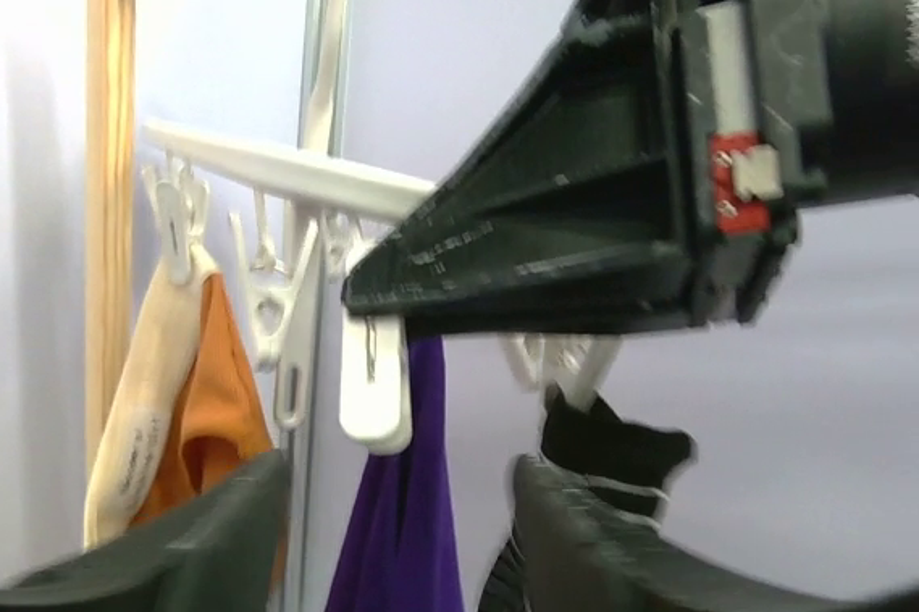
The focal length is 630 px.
The left/right displacement of the sock @ 601,461 relative to the tool tip is 2.6 in right.
The sock @ 601,461 lies at roughly 8.3 in from the camera.
